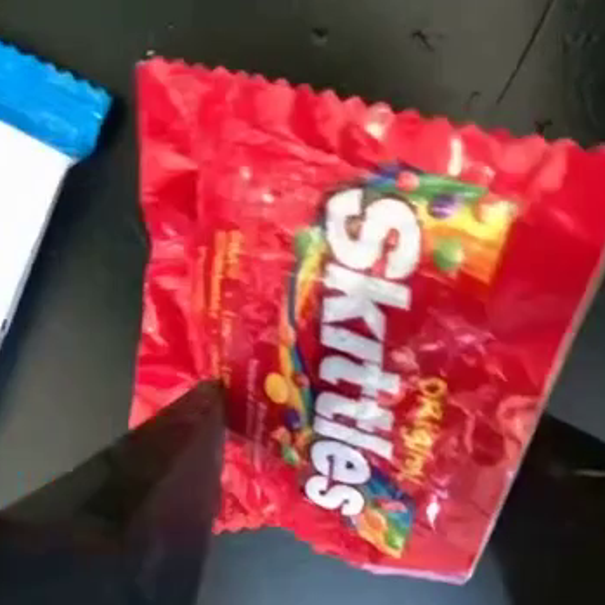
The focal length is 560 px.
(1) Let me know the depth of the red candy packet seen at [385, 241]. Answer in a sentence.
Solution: In camera coordinates, the red candy packet seen at [385, 241] has a depth of 2.7 inches.
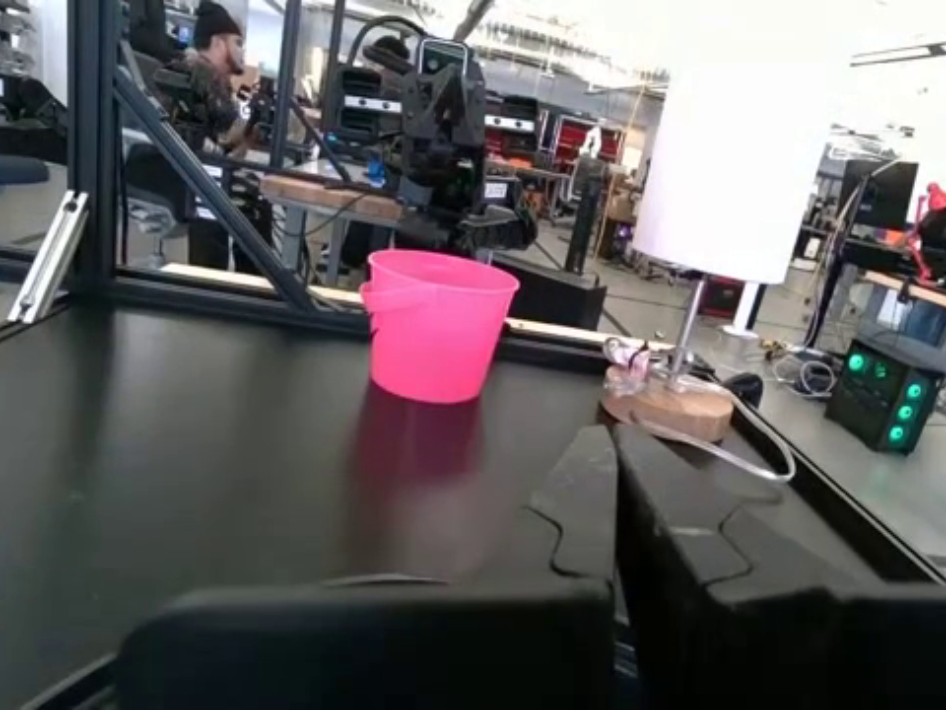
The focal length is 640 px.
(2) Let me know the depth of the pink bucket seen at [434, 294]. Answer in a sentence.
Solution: In camera coordinates, the pink bucket seen at [434, 294] has a depth of 21.7 inches.
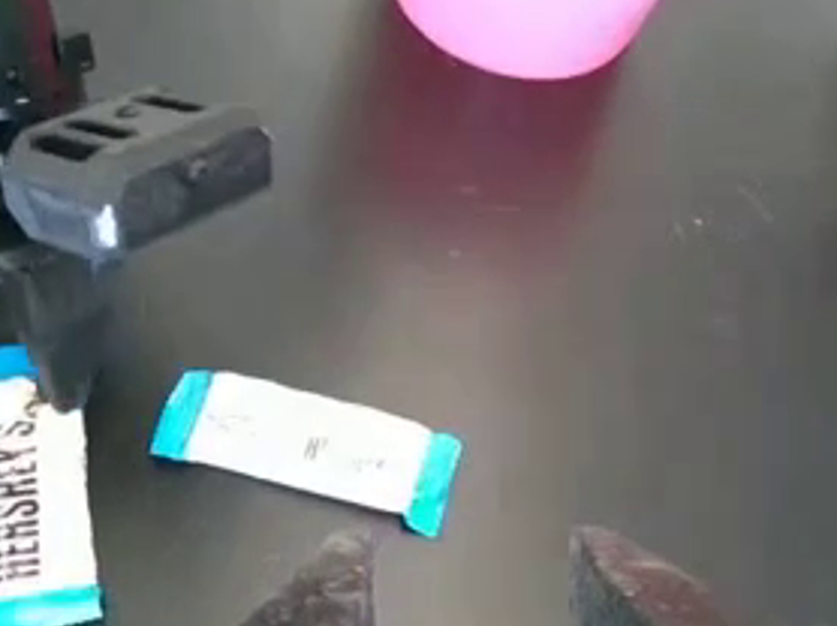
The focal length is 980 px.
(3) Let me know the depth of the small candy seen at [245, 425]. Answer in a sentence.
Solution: In camera coordinates, the small candy seen at [245, 425] has a depth of 12.2 inches.
